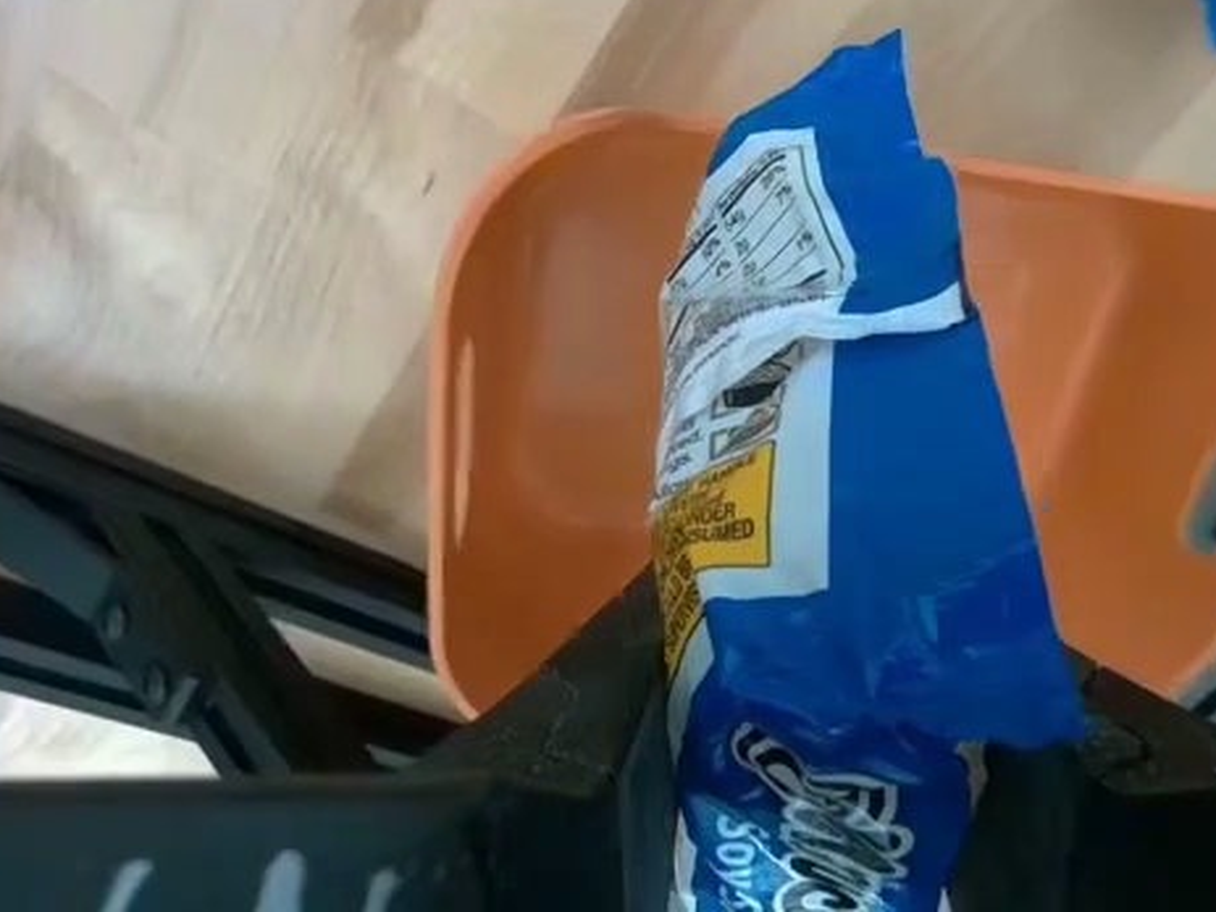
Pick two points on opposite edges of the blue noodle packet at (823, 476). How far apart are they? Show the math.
True size ≈ 3.4 cm
Edges: (658, 485), (1015, 466)
Size in the image = √((1015 − 658)² + (485 − 466)²) = 358 px
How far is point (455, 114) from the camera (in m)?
0.20
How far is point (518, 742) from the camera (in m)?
0.06
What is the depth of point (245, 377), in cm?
22.2
